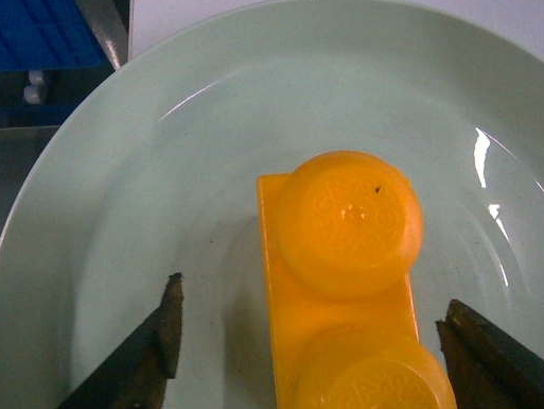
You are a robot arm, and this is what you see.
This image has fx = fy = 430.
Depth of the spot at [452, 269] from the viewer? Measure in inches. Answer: 5.0 inches
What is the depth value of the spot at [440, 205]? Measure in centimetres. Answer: 13.4 centimetres
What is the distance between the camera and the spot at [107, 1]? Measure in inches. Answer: 17.1 inches
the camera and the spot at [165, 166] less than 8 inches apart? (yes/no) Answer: yes
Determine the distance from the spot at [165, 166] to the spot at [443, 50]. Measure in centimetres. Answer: 9.2 centimetres
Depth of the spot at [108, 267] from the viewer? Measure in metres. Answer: 0.124 metres
